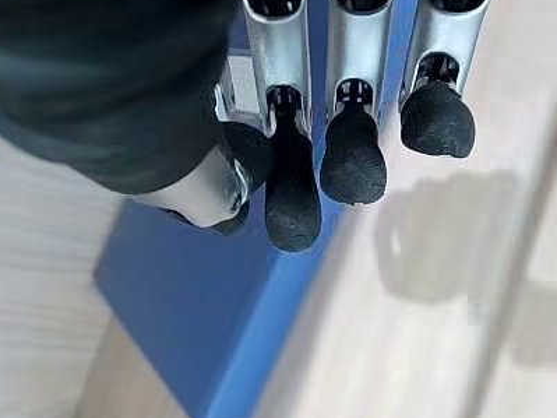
Compared with the spot at (221, 59), is the spot at (56, 181) farther from the camera?
A: No
B: Yes
-> B: Yes
Which sits in front relative to the camera, the spot at (366, 78) or the spot at (397, 299)?
A: the spot at (366, 78)
B: the spot at (397, 299)
-> A: the spot at (366, 78)
Let me know the depth of the spot at (506, 195).
A: 14 centimetres
B: 51 centimetres
C: 98 centimetres
D: 27 centimetres
-> D: 27 centimetres
Identify the one closer to the camera: the spot at (441, 311) or the spot at (197, 53).
A: the spot at (441, 311)
B: the spot at (197, 53)
-> B: the spot at (197, 53)
